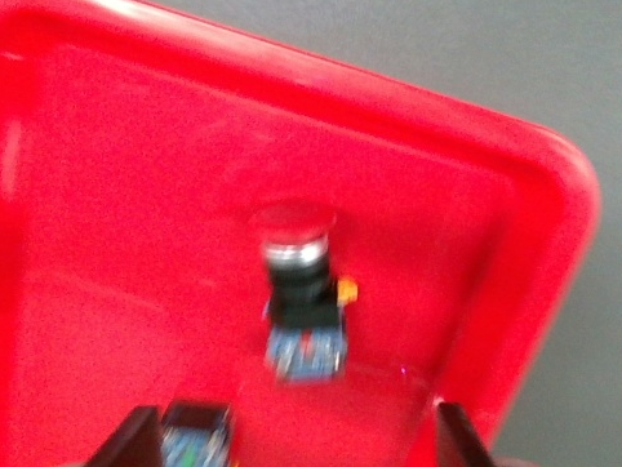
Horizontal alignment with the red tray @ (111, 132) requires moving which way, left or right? left
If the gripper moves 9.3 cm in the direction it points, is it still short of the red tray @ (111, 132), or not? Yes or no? no
